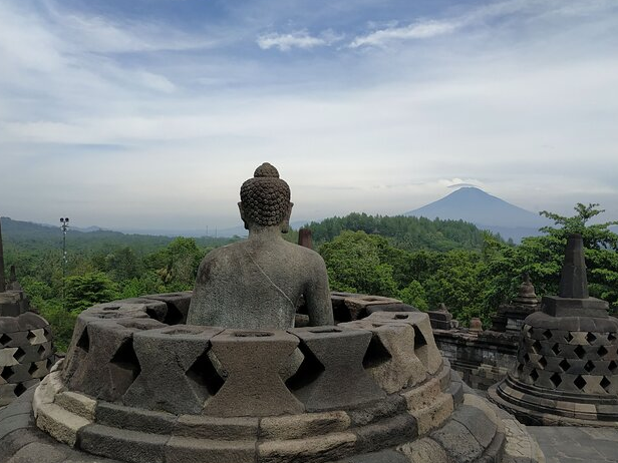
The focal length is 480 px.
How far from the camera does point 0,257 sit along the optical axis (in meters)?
7.73

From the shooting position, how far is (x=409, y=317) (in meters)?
4.00

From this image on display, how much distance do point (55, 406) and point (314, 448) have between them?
1874 millimetres

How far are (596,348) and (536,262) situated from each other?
13564 mm

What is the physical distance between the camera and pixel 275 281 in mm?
3743

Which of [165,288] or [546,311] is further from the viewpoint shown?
[165,288]

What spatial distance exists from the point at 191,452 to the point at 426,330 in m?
2.05

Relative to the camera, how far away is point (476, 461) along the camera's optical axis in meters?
3.29

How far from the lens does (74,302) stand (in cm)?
3439

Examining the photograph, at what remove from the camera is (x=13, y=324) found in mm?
7351

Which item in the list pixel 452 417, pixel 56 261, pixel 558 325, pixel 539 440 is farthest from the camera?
pixel 56 261

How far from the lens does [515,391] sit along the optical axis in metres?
9.02

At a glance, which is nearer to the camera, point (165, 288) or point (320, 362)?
point (320, 362)

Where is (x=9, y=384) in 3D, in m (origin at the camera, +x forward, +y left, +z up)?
(7.22, 4.51, -2.31)

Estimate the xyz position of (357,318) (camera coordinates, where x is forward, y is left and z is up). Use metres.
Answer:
(5.07, -0.52, -0.93)

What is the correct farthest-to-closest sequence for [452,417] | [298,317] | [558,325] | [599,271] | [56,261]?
[56,261], [599,271], [558,325], [298,317], [452,417]

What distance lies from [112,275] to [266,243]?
200 feet

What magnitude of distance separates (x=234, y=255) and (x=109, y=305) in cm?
144

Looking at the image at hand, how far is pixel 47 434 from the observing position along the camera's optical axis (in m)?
3.25

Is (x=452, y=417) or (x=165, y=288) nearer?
(x=452, y=417)

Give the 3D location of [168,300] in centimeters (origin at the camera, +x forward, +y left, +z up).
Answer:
(503, 149, -73)

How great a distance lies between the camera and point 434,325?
15333mm

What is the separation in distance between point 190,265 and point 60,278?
19396 mm
